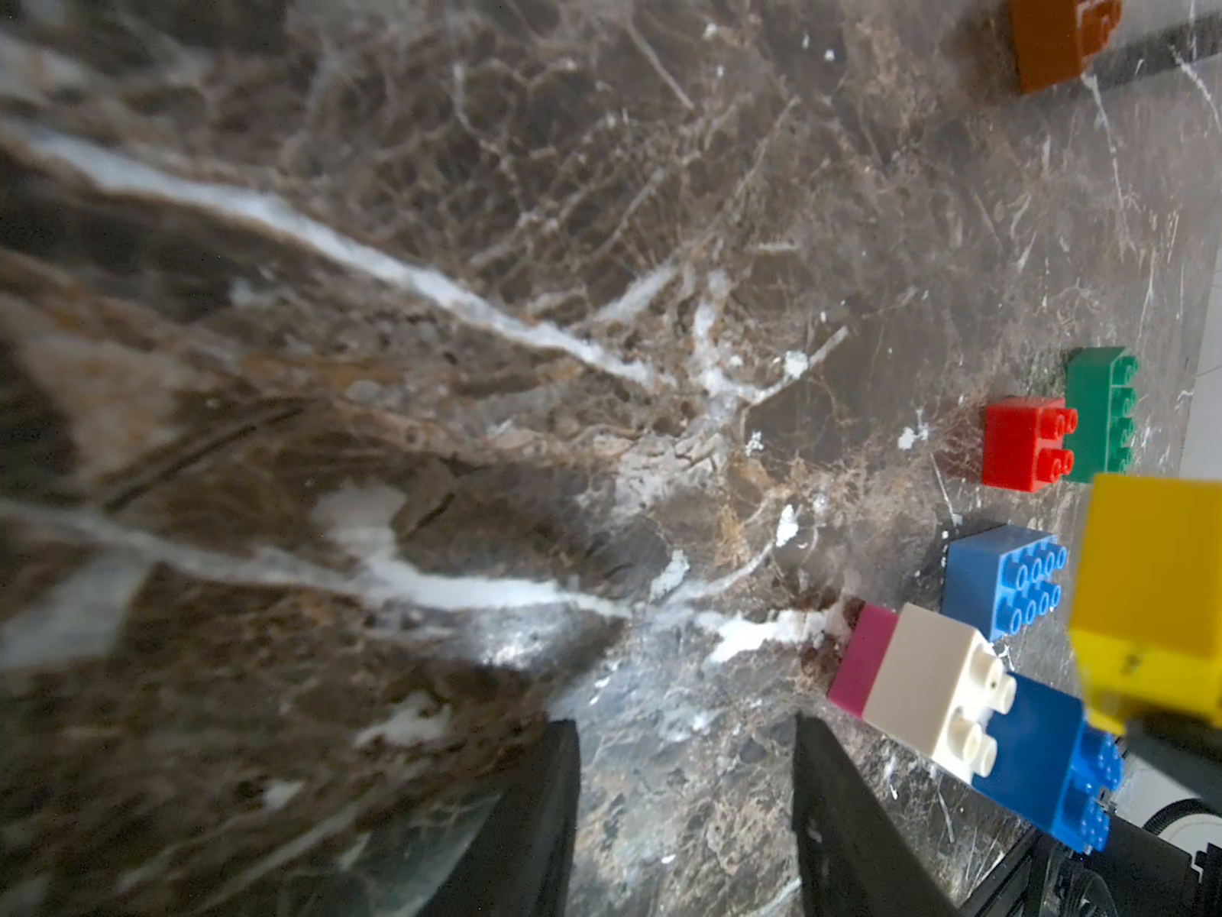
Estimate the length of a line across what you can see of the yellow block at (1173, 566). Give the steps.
True span ≈ 3.8 cm
Opposite edges: (1162, 709), (1181, 480)
Span in the image = sqrt((1181 - 1162)^2 + (709 - 480)^2) = 230 px
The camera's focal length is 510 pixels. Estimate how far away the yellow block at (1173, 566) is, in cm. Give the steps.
Distance = focal length * true span / span in the image = 510 * 3.8 / 230 = 8.4 cm
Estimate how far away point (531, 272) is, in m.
0.085
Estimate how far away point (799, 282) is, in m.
0.128
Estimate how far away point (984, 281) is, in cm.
19.6
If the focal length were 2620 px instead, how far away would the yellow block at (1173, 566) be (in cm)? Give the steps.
Distance = focal length * true span / span in the image = 2620 * 3.8 / 230 = 43.3 cm
